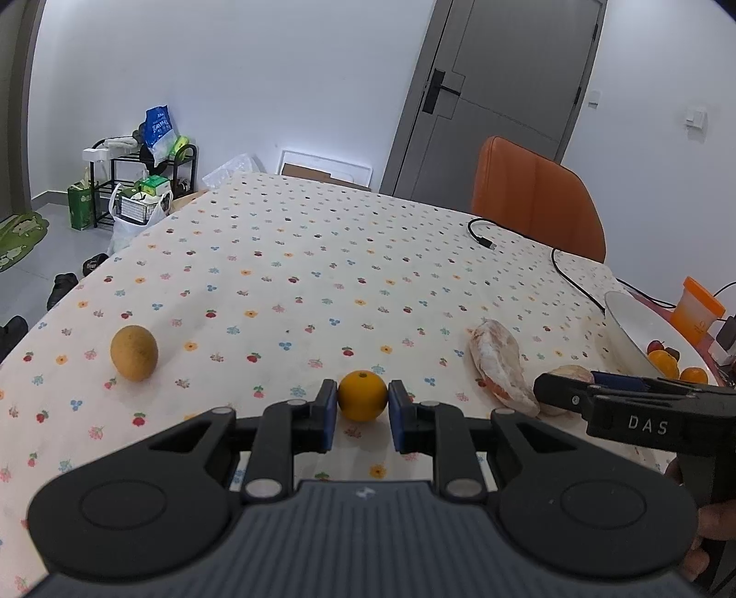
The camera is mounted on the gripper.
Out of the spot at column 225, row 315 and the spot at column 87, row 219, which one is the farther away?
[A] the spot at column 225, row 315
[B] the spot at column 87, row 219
B
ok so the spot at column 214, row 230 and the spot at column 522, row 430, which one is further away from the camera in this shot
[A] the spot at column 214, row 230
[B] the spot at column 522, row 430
A
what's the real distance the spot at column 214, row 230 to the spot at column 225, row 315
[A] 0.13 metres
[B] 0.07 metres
A
